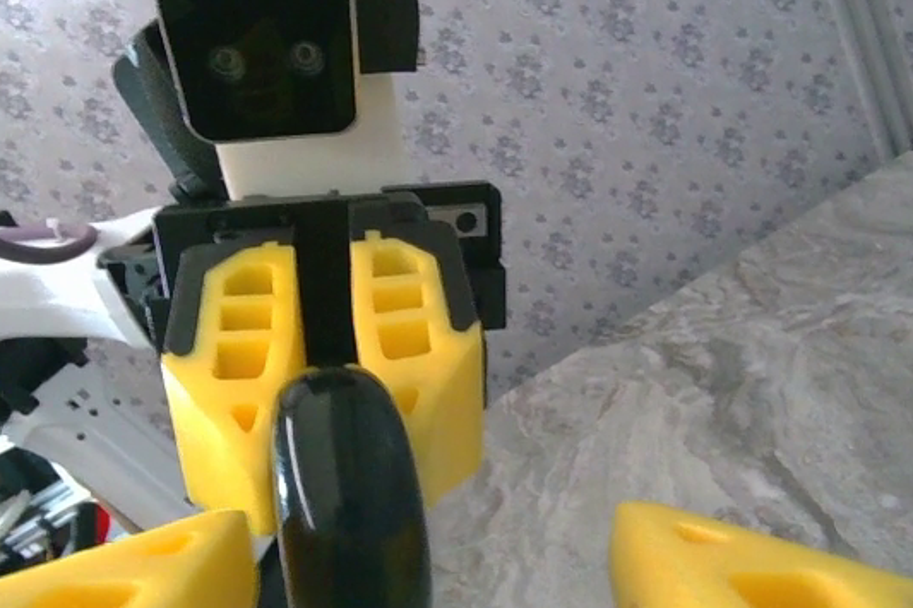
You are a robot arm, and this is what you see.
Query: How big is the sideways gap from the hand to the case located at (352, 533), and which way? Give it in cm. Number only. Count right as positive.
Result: -1.1
